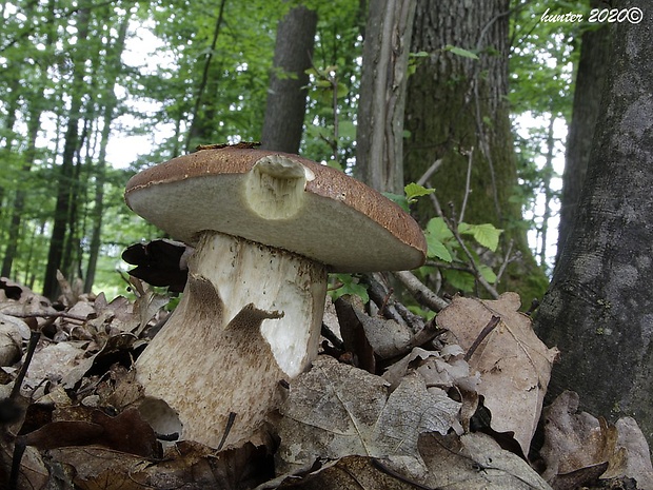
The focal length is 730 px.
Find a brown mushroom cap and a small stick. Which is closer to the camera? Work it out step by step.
Brown mushroom cap: pixel (309, 227), depth ≈ 30.4 cm
Small stick: pixel (25, 364), depth ≈ 27.5 cm
Comparison: 27.5 < 30.4
Closer to the camera: small stick
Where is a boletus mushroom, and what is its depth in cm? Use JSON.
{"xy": [254, 277], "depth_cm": 31.8}
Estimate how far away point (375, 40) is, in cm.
43.5
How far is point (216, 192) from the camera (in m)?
0.300
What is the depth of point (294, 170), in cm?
29.3
